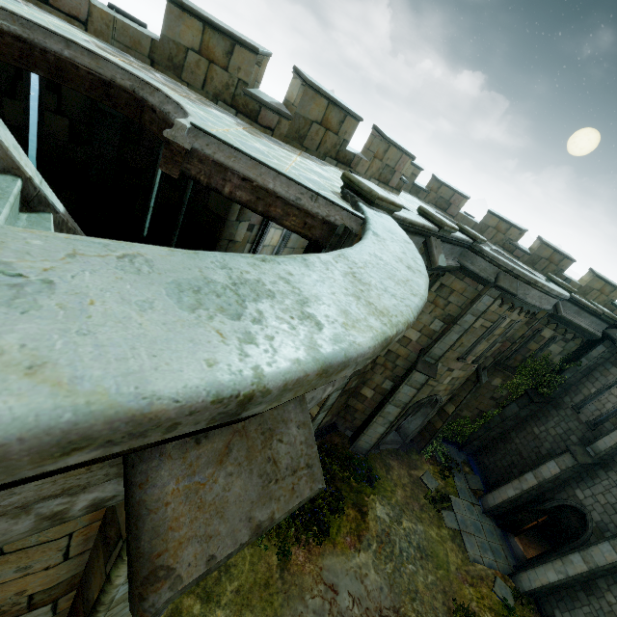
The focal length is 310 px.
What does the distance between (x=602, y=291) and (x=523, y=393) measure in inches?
296

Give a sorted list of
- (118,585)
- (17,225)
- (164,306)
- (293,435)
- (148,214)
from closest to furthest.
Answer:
(164,306) → (293,435) → (118,585) → (17,225) → (148,214)

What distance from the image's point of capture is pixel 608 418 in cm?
1348

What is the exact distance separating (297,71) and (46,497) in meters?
8.88

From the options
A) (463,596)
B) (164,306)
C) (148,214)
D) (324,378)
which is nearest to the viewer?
(164,306)

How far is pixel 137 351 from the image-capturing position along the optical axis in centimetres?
88

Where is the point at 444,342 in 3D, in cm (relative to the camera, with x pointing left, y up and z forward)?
(-542, -136, 1226)

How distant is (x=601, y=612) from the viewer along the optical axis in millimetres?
11047

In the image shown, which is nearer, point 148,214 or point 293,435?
point 293,435

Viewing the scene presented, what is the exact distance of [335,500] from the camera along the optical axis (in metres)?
12.1

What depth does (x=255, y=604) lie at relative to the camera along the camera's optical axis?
8719mm

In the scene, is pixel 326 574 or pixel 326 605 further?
pixel 326 574

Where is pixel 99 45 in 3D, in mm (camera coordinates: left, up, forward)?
(4051, 5099, 5988)

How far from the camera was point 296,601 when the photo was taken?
30.1 feet

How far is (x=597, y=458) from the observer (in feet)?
42.3

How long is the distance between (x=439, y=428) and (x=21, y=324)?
18.0 meters

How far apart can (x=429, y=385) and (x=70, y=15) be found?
1590 cm

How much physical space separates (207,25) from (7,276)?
8617 millimetres

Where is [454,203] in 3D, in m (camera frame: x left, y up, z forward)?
(-8.74, 6.26, 18.47)

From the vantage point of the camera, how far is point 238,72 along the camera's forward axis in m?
7.05

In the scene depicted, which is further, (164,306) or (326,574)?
(326,574)

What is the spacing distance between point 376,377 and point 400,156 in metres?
8.98

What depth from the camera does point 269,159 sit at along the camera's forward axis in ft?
16.6
